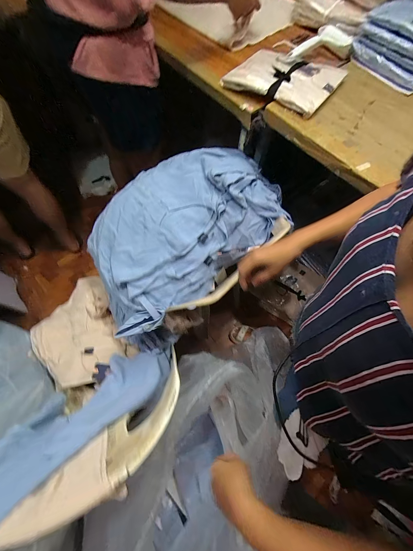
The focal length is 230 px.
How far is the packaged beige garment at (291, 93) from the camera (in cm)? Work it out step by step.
Edge pixels: (230, 71), (332, 93)
True span ≈ 26.3 cm
Span in pixels = √((332 - 230)² + (93 - 71)²) = 104 px
Distance from the camera = focal length × true span / span in pixels = 230 × 26.3 / 104 = 58.2 cm
